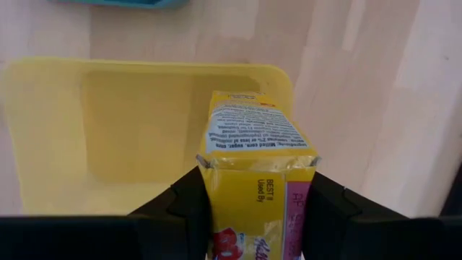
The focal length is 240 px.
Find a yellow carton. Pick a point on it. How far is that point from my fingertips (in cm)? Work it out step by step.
Where the fingertips would meet: pixel (252, 168), depth ≈ 10.9 cm
Yellow carton: pixel (257, 156), depth ≈ 7.3 cm
Ahead = object depth - fingertip depth = 7.3 - 10.9 = -3.6 cm
Right of the fingertips ≈ -0.2 cm
Down from the fingertips ≈ -1.0 cm
Distance = √(ahead² + right² + down²) = √((-3.6)² + (-0.2)² + (-1.0)²) = 3.7 cm
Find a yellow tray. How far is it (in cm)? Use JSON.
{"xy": [106, 118], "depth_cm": 22.0}
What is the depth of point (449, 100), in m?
0.23
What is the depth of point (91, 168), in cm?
23.1
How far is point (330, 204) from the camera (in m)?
0.07
